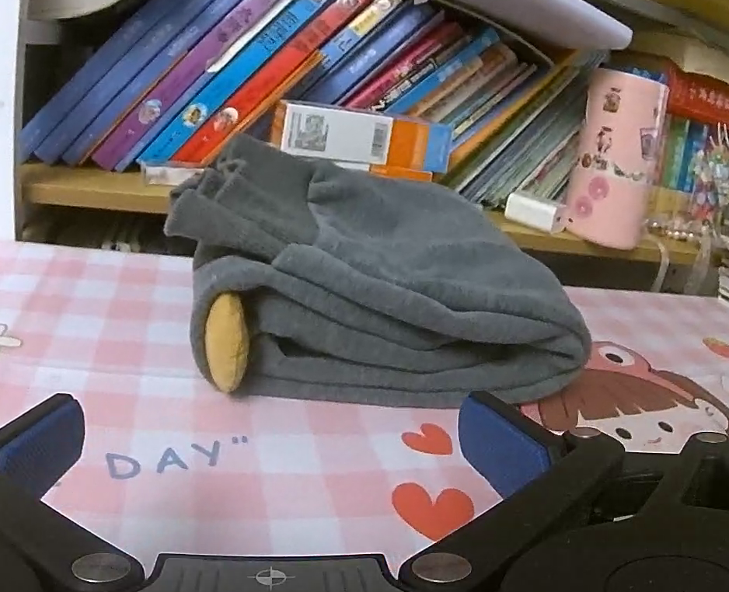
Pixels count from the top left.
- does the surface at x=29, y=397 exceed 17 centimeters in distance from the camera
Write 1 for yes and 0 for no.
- 1
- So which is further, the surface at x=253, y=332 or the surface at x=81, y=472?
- The surface at x=253, y=332, it's more distant.
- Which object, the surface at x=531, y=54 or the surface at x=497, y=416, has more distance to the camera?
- The surface at x=531, y=54 is more distant.
